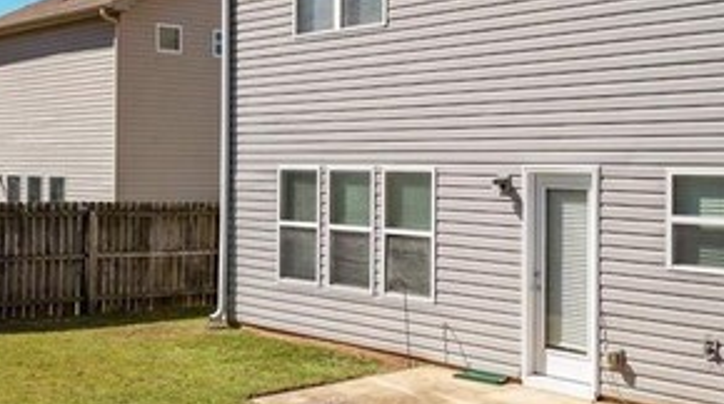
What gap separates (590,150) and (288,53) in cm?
465

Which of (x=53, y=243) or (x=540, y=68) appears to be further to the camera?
(x=53, y=243)

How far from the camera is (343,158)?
1136 centimetres

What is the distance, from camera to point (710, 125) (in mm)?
7785

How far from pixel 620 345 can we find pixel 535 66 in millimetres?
2652

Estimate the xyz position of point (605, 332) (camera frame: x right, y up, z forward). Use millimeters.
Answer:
(2100, -1124, 8618)

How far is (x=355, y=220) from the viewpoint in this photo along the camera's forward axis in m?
11.3

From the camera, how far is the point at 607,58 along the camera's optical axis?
8.55 m

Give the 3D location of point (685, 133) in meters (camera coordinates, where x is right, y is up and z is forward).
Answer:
(2.61, 0.56, 7.97)

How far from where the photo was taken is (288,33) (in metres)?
12.0

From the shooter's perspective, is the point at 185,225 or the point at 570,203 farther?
the point at 185,225

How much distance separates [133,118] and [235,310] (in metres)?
7.11

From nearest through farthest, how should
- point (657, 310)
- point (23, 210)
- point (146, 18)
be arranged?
point (657, 310) → point (23, 210) → point (146, 18)

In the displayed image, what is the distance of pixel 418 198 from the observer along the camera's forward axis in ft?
34.6

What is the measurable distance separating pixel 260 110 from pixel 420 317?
3.59m

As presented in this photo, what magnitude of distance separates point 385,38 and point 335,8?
938mm

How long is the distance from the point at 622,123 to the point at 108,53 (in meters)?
12.8

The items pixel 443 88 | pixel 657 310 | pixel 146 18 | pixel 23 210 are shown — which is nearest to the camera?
pixel 657 310

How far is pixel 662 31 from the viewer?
26.6 feet

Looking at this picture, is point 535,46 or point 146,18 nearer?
point 535,46

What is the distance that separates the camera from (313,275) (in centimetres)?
1184

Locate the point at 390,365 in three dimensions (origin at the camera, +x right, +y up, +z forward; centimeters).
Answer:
(30, -168, 1037)

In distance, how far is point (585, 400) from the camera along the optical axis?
8685mm
